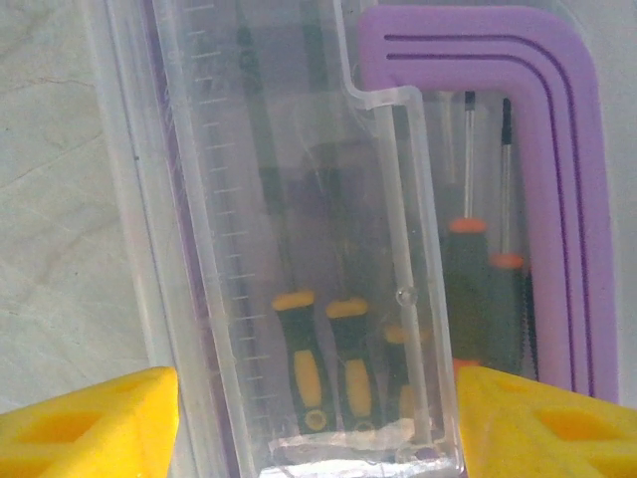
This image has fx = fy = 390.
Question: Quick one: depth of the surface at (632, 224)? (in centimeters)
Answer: Depth: 21.1 cm.

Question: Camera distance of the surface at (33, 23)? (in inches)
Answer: About 8.1 in from the camera.

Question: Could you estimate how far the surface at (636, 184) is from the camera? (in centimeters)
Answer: It's 20.8 cm away.

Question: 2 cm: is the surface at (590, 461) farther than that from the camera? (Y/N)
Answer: Y

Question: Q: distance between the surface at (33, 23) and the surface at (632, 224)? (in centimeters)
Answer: About 34.1 cm.

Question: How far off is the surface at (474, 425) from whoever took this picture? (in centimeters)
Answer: Close to 8.3 cm.

